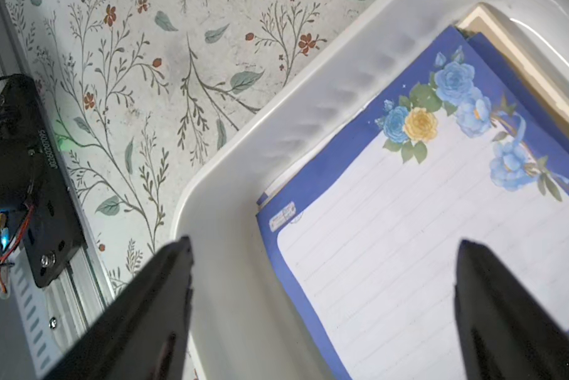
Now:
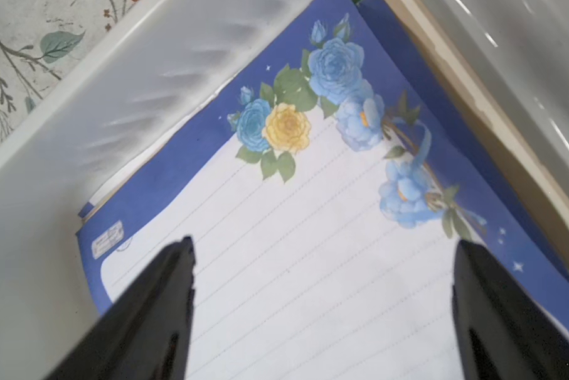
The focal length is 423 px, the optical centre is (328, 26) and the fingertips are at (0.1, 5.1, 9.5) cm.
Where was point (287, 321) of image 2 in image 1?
[420, 273]
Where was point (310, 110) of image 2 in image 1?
[437, 110]
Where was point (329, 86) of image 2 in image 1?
[450, 94]
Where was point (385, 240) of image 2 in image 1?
[495, 201]
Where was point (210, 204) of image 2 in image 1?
[362, 183]
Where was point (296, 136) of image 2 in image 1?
[427, 130]
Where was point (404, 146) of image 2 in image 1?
[506, 131]
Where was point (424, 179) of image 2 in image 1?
[522, 153]
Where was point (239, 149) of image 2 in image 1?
[385, 142]
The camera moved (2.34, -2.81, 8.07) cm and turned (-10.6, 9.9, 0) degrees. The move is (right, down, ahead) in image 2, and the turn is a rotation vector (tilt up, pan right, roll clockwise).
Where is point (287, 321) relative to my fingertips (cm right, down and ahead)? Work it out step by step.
In image 1: (420, 273)
Lens distortion: small
Corrected for the turn = (420, 273) rotated by (10.6, -9.9, 0) degrees = (341, 173)
Shift in y = 173 - 321 = -148 px
Pixels from centre = 173 - 26 = 147 px
Depth = (focal length × move down - pixels from centre × move ahead) / shift = (423 × (-2.81) - 147 × 8.07) / (-148) = (-1188.63 - 1186.29) / (-148) = -2374.92 / (-148) = 16.0 cm
Right of the camera ≈ -1.6 cm
Down from the camera ≈ 10.4 cm
From the fingertips = (right, down, depth) - fingertips = (-1.6, 10.4, 16.0) - (0.1, 5.1, 9.5) = (-1.7, 5.3, 6.5) cm
Between the fingers? no
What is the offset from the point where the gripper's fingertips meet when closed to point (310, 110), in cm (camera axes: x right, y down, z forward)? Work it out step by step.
In image 1: (437, 110)
Lens distortion: small
Corrected for the turn = (437, 110) rotated by (10.6, -9.9, 0) degrees = (360, 29)
Shift in y = 29 - 110 = -81 px
Pixels from centre = 29 - 26 = 3 px
Depth = (focal length × move down - pixels from centre × move ahead) / shift = (423 × (-2.81) - 3 × 8.07) / (-81) = (-1188.63 - 24.21) / (-81) = -1212.84 / (-81) = 15.0 cm
Right of the camera ≈ -0.6 cm
Down from the camera ≈ 2.8 cm
From the fingertips = (right, down, depth) - fingertips = (-0.6, 2.8, 15.0) - (0.1, 5.1, 9.5) = (-0.7, -2.3, 5.5) cm
Between the fingers? no
